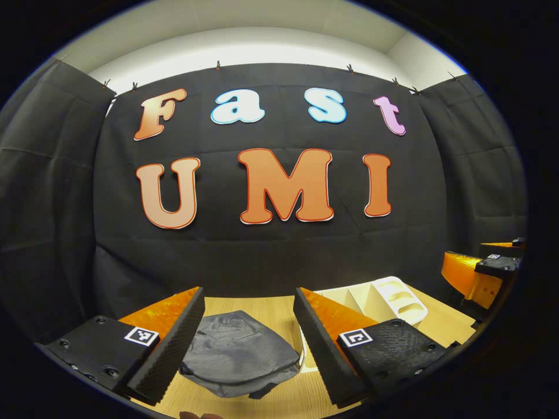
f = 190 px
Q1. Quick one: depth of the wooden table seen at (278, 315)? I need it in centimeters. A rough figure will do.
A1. 61 cm

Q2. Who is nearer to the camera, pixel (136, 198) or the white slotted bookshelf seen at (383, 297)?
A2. the white slotted bookshelf seen at (383, 297)

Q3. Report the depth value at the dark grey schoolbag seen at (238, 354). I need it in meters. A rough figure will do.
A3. 0.36 m

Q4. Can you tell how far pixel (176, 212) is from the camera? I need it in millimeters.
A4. 653 mm

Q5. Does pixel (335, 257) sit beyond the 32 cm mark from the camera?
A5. yes

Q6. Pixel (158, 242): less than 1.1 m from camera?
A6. yes

